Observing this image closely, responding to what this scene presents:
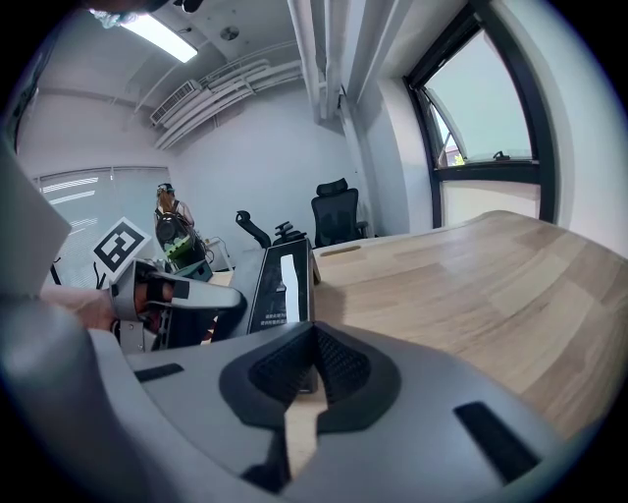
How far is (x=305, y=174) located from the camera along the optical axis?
77.22 inches

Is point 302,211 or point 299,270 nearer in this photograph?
point 299,270

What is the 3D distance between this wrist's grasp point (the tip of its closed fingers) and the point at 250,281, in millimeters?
113

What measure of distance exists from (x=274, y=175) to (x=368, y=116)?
1.43 metres

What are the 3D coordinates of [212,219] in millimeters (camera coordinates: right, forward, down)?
(-1760, 2275, -528)

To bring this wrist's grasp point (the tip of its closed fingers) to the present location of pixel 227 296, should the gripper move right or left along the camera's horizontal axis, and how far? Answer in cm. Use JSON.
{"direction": "left", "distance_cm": 9.0}

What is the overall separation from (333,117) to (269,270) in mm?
2346

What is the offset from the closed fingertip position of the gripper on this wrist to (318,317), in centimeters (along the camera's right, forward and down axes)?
(1.4, 9.0, 4.2)

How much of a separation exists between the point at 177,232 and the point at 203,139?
1.99 meters

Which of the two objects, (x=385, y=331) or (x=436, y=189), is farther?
(x=436, y=189)

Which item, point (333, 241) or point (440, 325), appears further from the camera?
point (333, 241)

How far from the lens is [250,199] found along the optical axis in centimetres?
213.1

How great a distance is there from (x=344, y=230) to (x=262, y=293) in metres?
1.27

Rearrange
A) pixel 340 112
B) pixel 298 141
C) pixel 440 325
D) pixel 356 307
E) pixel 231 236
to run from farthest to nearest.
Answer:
pixel 231 236 → pixel 298 141 → pixel 340 112 → pixel 356 307 → pixel 440 325

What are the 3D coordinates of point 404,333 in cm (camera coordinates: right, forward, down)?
(10.0, 13.4, 9.1)

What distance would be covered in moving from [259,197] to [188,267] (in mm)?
1924

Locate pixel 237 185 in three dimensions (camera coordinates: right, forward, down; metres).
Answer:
(-1.174, 2.064, -1.009)

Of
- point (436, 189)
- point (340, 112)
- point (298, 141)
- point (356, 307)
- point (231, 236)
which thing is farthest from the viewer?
point (231, 236)

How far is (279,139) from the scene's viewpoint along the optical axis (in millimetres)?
1812

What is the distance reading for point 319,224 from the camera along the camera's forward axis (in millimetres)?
1487

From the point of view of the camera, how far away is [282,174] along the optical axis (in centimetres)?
197.9

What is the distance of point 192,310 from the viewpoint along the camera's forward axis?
11.8cm

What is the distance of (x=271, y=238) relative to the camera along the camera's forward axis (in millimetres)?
2313

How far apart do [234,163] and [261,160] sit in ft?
1.54

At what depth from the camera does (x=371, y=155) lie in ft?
4.96

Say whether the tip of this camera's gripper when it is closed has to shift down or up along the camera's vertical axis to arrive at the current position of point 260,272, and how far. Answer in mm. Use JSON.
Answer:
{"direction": "up", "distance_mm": 22}

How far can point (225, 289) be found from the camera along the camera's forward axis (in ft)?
0.50
